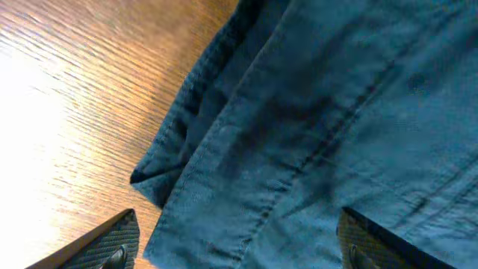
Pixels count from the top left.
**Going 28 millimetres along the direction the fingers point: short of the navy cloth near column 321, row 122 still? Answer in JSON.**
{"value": false}

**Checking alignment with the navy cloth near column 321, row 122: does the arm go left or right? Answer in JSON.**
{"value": "right"}

